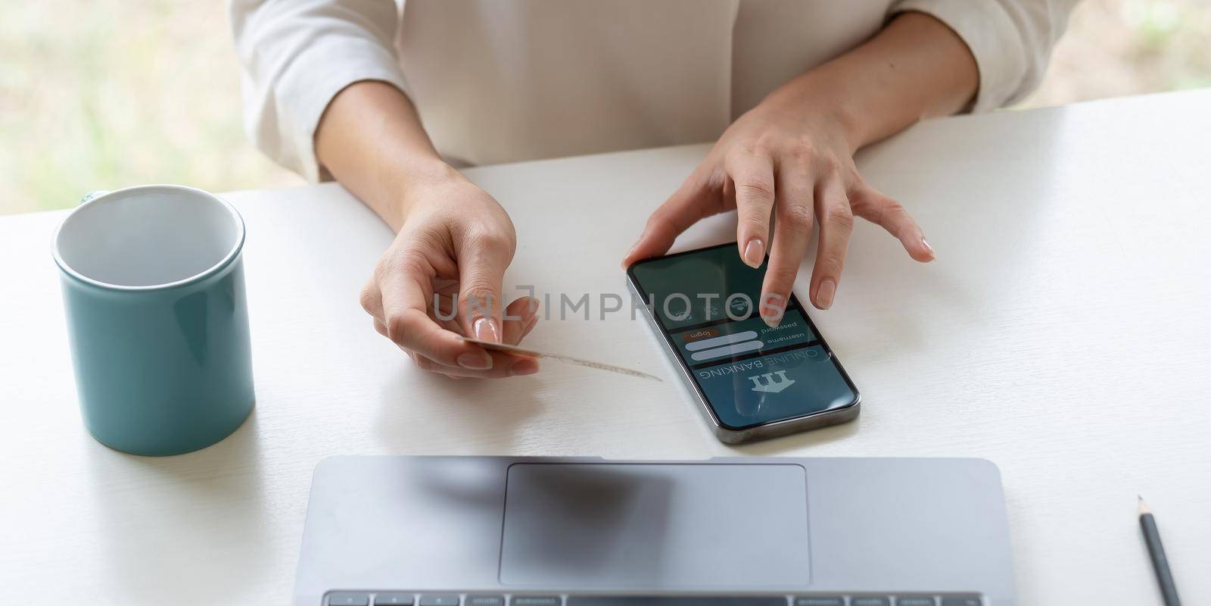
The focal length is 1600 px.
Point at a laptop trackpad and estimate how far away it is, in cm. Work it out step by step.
Location: (655, 526)
Edge pixels: (505, 526), (805, 526)
Size in the image = 805 − 505 = 300 px
Real size ≈ 12.8 cm
Distance = focal length × real size / size in the image = 1600 × 12.8 / 300 = 68.3 cm
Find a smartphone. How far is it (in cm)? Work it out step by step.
Location: (740, 347)
Edge pixels: (645, 260), (829, 424)
Size in the image = √((829 − 645)² + (424 − 260)²) = 246 px
Real size ≈ 11.6 cm
Distance = focal length × real size / size in the image = 1600 × 11.6 / 246 = 75.4 cm
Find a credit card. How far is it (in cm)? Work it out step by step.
Location: (561, 359)
Edge pixels: (459, 337), (663, 381)
Size in the image = √((663 − 459)² + (381 − 337)²) = 209 px
Real size ≈ 8.9 cm
Distance = focal length × real size / size in the image = 1600 × 8.9 / 209 = 68.1 cm
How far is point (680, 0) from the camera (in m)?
0.909
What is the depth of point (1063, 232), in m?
0.819
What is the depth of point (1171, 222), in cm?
82.5
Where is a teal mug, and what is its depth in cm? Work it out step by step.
Location: (157, 317)
Edge pixels: (143, 185), (175, 452)
Size in the image = √((175 − 143)² + (452 − 185)²) = 269 px
Real size ≈ 11.5 cm
Distance = focal length × real size / size in the image = 1600 × 11.5 / 269 = 68.4 cm
